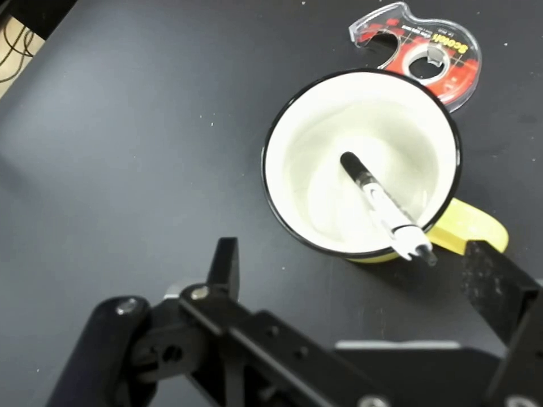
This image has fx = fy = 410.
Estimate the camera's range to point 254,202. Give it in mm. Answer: approximately 306 millimetres
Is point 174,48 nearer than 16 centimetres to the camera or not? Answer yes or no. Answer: no
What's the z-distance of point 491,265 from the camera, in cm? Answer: approximately 13.8 centimetres
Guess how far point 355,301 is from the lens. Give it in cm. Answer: approximately 26.9 centimetres
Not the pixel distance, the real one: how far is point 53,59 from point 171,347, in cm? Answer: approximately 38.7 centimetres
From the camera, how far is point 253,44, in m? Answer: approximately 0.337 metres
